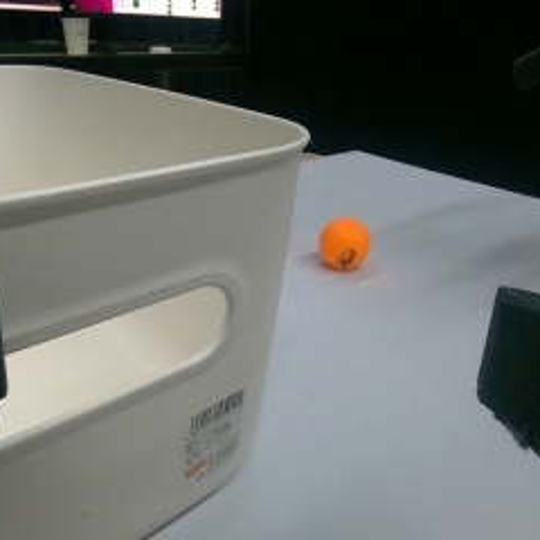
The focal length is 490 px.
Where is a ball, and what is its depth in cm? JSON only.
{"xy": [345, 244], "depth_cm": 38.8}
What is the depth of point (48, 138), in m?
0.33
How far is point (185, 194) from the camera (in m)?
0.14
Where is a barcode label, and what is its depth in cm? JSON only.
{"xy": [214, 433], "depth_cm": 19.4}
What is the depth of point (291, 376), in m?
0.29
